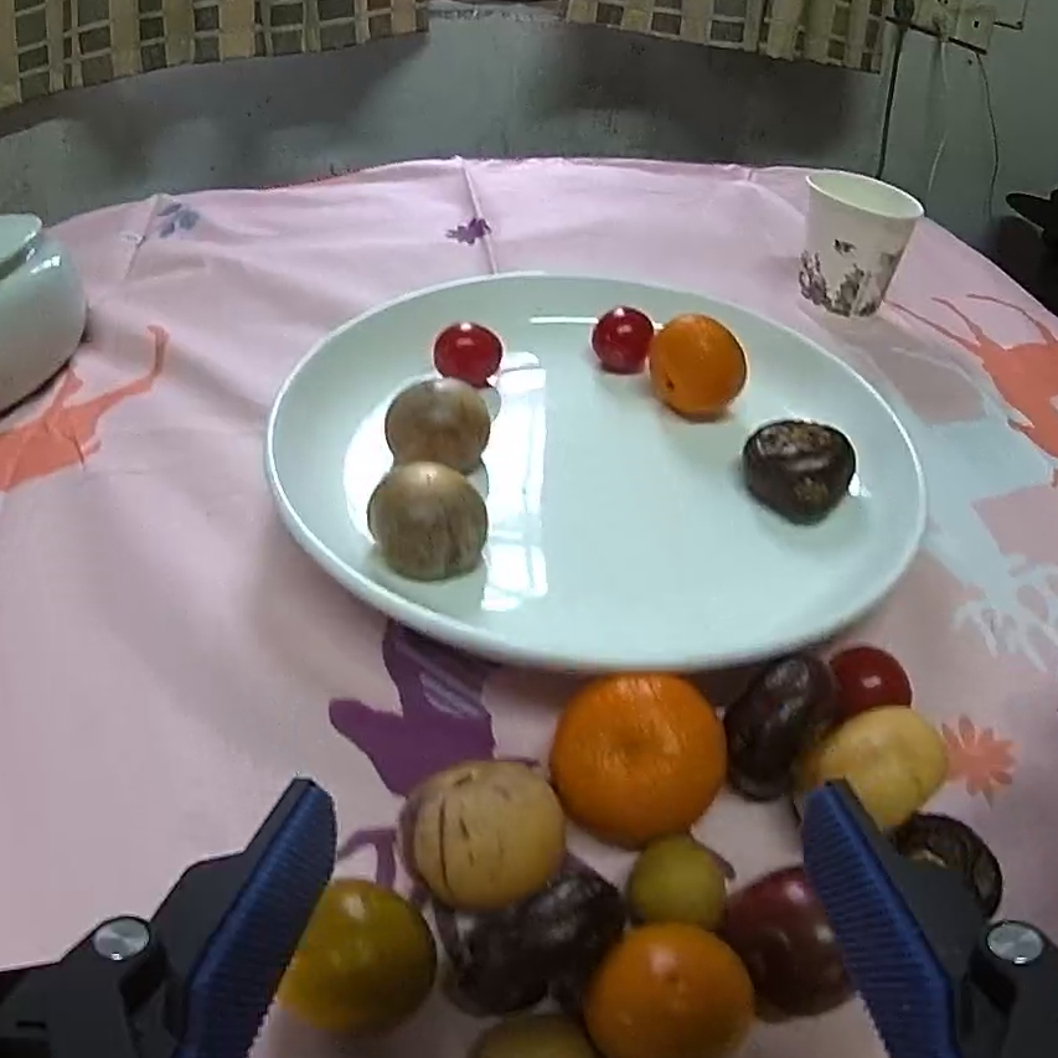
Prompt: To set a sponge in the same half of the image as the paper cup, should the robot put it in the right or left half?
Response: Right

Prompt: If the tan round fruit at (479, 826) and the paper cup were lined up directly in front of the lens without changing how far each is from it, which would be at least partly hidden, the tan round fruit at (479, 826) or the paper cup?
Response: The paper cup

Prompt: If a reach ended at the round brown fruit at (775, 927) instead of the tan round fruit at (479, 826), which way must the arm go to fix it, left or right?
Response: Left

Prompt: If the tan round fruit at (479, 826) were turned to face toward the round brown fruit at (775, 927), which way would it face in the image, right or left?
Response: Right

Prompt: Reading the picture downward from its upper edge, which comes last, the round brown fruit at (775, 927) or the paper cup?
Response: The round brown fruit

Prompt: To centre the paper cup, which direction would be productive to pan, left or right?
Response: Right

